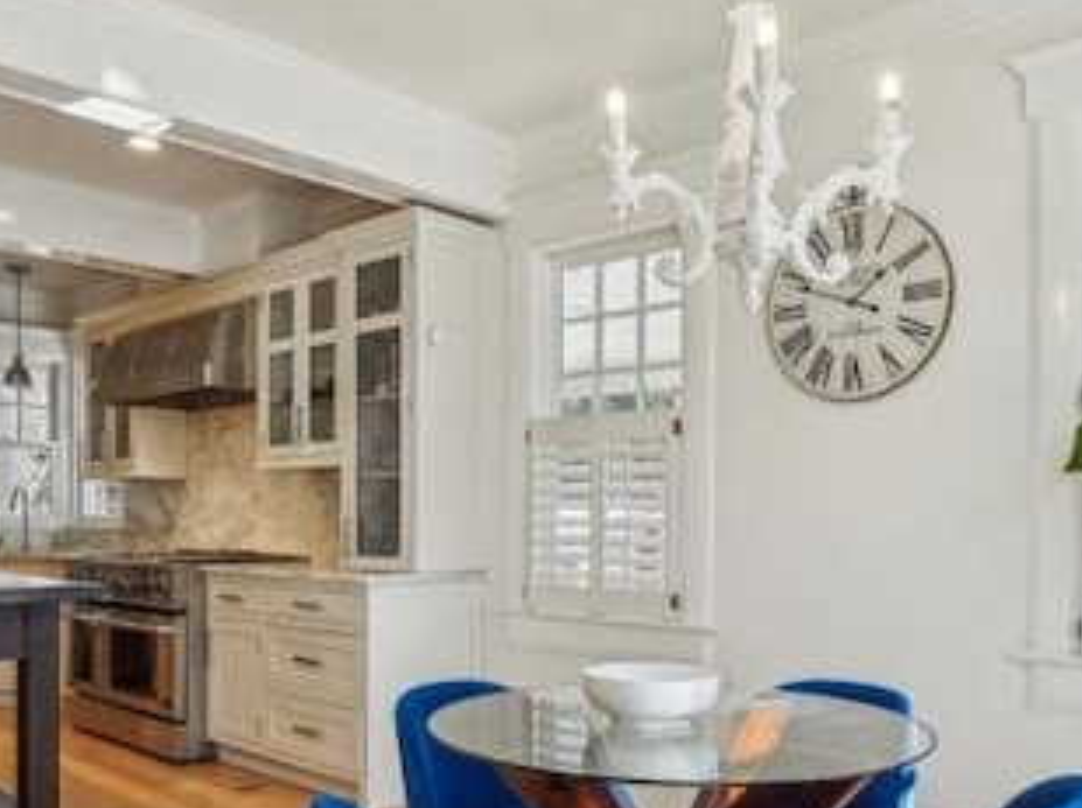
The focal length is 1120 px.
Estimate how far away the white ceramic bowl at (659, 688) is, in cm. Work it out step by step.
Opposite edges: (581, 690), (721, 690)
True size ~ 27.2 cm
Size in pixels = 721 - 581 = 140 px
Depth = focal length * true size / size in pixels = 1120 * 27.2 / 140 = 217.6 cm
